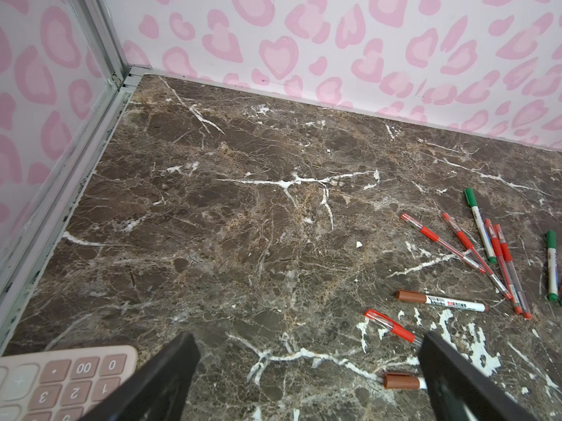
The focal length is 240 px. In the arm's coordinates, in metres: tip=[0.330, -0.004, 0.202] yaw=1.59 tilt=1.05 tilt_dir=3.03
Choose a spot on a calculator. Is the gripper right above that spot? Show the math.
Calculator: pixel (50, 379)
Where the gripper would land: (263, 363)
Error right in the image ≈ -0.179 m
Error up in the image ≈ -0.012 m
Image right, in the arm's axes = (cos(yaw), sin(yaw)) = (cos(1.59), sin(1.59)) = (-0.019, 1.000)
Image up, in the arm's axes = (-sin(yaw), cos(yaw)) = (-1.000, -0.019)
Move = error right · image right + error up · image up = -0.179 · (-0.019, 1.000) + (-0.012) · (-1.000, -0.019) = (0.015, -0.179) m
Goal = tip + move = (0.330, -0.004) + (0.015, -0.179) = (0.345, -0.183) m
Length of the move = √(0.015² + (-0.179)²) = 0.180 m
Lined up (within 0.02 m)? 0.180 ≥ 0.02, so no
